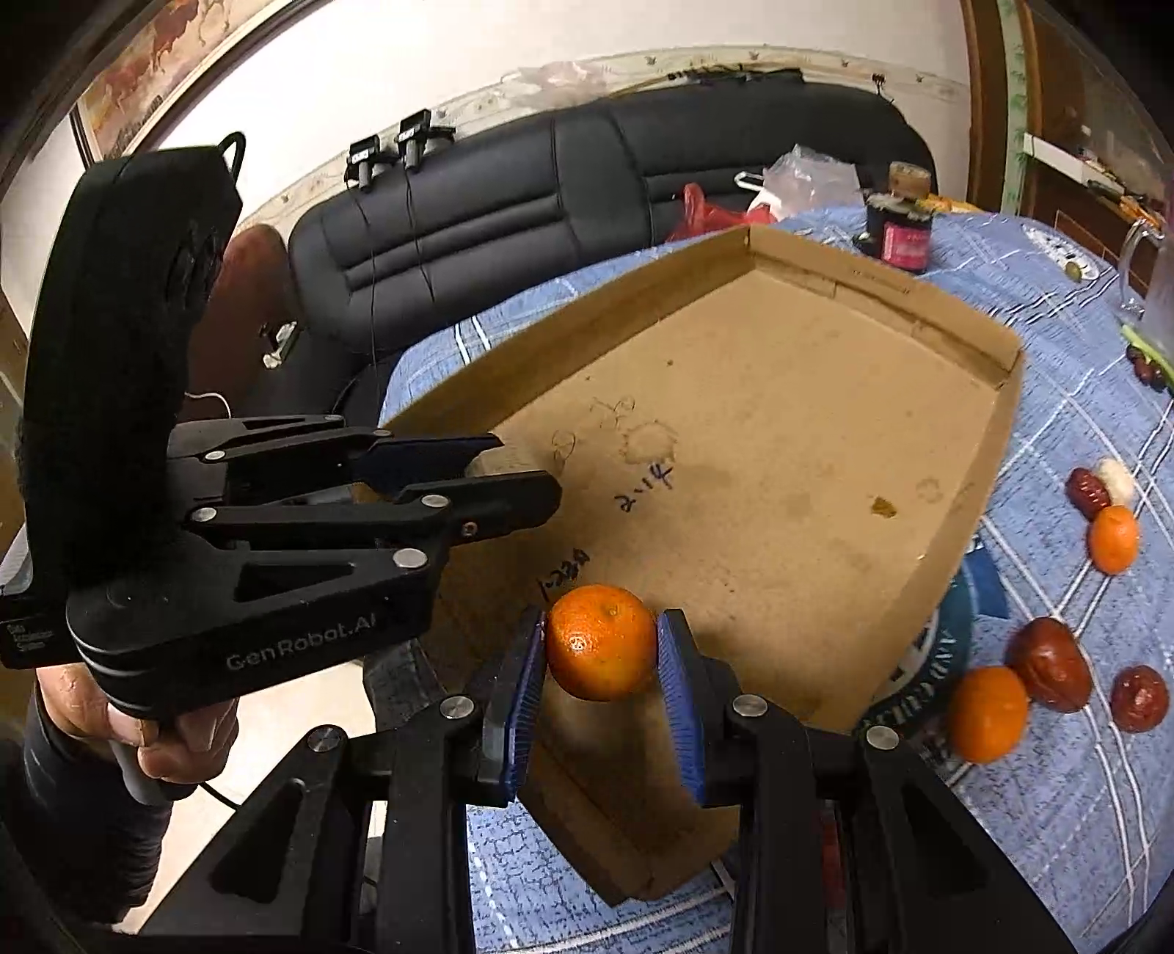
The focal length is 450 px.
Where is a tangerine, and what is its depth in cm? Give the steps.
Location: (601, 634)
Opposite edges: (601, 584), (601, 701)
Span in the image = 701 - 584 = 117 px
Physical span ≈ 3.2 cm
Depth = focal length * physical span / span in the image = 450 * 3.2 / 117 = 12.3 cm
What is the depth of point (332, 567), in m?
0.079
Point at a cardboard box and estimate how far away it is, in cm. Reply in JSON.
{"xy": [772, 428], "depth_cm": 19.2}
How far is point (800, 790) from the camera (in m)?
0.054
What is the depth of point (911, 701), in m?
0.119
